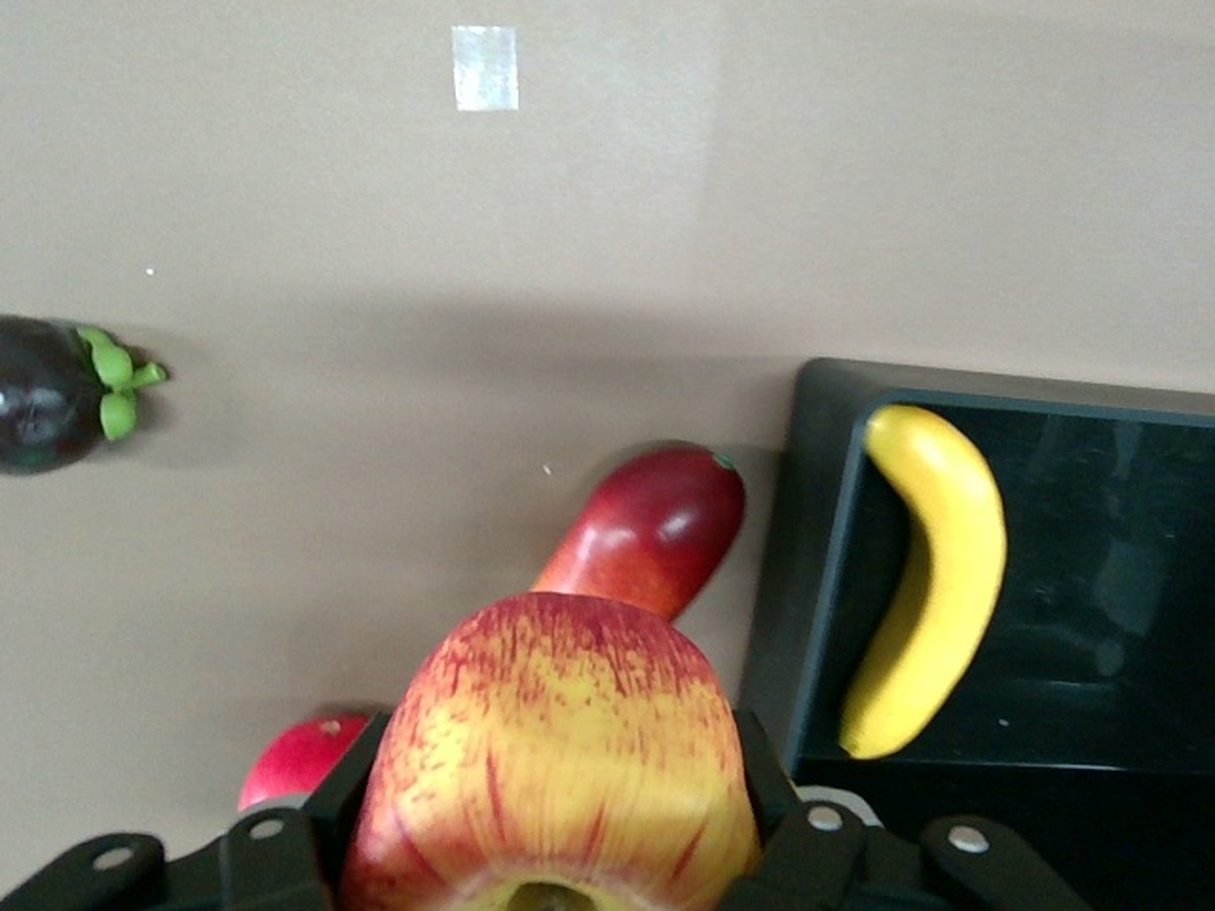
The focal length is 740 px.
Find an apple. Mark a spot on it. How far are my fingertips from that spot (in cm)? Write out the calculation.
Where the fingertips would meet: pixel (567, 741), depth ≈ 16.4 cm
Apple: pixel (551, 750), depth ≈ 9.8 cm
Forward = object depth - fingertip depth = 9.8 - 16.4 = -6.6 cm
Right of the fingertips ≈ 0.2 cm
Down from the fingertips ≈ -2.4 cm
Straight-line distance = sqrt(forward^2 + right^2 + down^2) = sqrt((-6.6)^2 + 0.2^2 + (-2.4)^2) = 7.0 cm
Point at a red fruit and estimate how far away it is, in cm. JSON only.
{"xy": [302, 758], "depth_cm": 33.5}
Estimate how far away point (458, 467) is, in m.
0.338
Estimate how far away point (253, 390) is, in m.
0.321
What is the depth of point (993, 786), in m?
0.393
